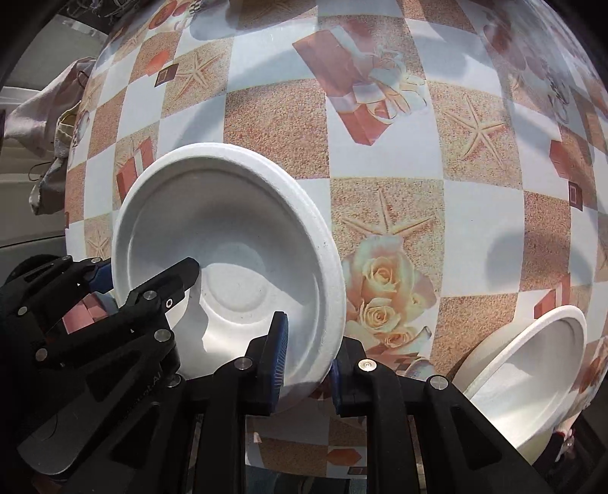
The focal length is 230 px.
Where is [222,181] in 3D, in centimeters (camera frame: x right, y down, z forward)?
(-3.8, -3.6, 9.8)

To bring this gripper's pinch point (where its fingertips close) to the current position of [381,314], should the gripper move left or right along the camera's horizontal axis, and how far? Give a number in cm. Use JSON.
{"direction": "right", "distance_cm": 4.0}

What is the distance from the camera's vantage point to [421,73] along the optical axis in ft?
0.31

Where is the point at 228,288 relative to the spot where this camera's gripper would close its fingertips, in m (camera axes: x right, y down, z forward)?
(-0.046, -0.019, 0.002)

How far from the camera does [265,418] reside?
0.15 meters

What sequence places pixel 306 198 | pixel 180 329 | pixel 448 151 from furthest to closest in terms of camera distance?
pixel 180 329, pixel 448 151, pixel 306 198

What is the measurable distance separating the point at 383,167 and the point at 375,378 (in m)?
0.10

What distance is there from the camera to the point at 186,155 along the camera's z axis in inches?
3.16

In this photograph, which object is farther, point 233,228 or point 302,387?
point 233,228

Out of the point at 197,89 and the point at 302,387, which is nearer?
the point at 302,387

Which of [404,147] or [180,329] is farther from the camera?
[180,329]

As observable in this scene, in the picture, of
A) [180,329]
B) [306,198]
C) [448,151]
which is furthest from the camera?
[180,329]

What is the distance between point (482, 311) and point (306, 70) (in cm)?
17.8

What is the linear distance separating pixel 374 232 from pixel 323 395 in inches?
4.25

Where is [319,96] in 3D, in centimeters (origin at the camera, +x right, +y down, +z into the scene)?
(0.7, -9.1, 10.8)

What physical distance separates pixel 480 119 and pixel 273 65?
0.13 m

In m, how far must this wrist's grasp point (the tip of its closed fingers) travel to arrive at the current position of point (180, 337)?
0.09

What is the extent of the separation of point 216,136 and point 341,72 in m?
0.08

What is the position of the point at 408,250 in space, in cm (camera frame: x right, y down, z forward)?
(5.3, -0.5, 11.4)

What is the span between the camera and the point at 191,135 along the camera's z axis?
0.12 m

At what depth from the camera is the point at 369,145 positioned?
0.11 m

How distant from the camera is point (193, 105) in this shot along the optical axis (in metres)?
0.12

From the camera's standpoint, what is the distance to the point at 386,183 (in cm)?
11.1

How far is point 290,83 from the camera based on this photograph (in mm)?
109

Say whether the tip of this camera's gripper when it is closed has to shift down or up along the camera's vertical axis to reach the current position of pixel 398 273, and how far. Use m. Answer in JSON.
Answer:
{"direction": "up", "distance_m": 0.029}

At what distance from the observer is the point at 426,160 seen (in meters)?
0.10

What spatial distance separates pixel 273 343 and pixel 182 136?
0.14 m
